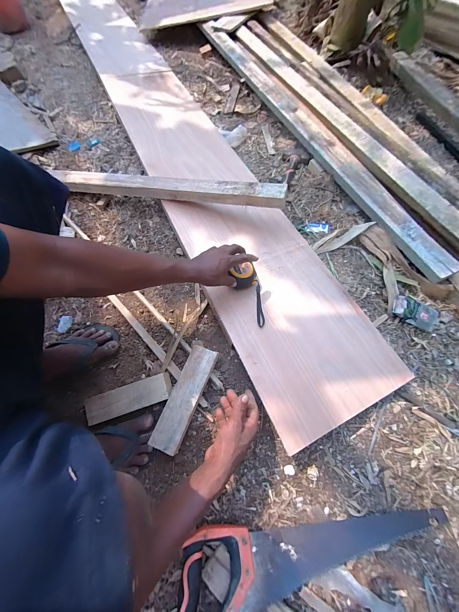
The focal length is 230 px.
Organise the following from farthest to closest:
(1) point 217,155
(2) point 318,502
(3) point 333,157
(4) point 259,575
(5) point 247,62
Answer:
(5) point 247,62 → (1) point 217,155 → (3) point 333,157 → (2) point 318,502 → (4) point 259,575

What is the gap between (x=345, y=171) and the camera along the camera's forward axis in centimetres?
72.3

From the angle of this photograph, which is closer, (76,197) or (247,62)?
(76,197)

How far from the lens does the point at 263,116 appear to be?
98.0 centimetres

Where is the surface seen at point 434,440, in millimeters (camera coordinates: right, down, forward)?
(456, 298, 509)

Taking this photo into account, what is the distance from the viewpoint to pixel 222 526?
442 mm

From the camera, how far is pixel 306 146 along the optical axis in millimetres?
820

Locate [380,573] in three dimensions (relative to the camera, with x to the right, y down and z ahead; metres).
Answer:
(0.284, 0.504, 0.436)

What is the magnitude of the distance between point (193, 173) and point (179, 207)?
7.19 inches

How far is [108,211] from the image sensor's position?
0.810 metres

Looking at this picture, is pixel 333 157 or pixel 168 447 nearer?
pixel 168 447

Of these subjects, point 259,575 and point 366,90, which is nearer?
point 259,575

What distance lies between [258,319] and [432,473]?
48.8 cm

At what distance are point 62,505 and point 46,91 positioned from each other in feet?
6.066

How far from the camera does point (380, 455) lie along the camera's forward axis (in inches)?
19.87

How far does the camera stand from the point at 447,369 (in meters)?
0.569

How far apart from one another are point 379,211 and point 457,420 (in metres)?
0.563

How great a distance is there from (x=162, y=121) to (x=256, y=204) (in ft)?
2.190

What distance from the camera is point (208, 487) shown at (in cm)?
34.4

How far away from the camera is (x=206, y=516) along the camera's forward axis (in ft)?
1.526

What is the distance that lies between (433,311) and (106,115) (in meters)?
1.520

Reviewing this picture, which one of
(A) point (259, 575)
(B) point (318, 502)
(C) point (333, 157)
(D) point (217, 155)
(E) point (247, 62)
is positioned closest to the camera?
(A) point (259, 575)

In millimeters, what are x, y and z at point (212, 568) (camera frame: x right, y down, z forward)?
(-31, 477, 425)
